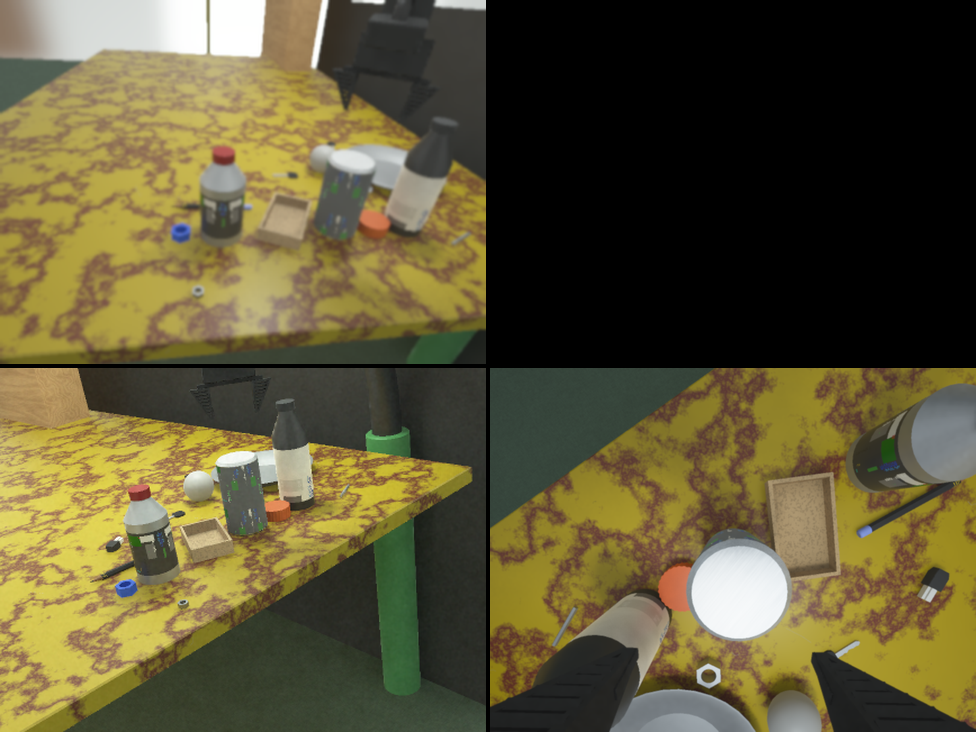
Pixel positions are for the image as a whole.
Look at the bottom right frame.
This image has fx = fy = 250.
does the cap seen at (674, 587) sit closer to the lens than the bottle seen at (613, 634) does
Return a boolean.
false

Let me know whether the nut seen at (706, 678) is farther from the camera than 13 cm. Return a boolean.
true

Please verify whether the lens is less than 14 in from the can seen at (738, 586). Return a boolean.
true

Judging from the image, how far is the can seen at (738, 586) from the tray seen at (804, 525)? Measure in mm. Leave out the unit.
145

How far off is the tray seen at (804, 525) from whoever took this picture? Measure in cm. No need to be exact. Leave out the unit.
27

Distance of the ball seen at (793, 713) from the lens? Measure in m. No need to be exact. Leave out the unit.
0.25

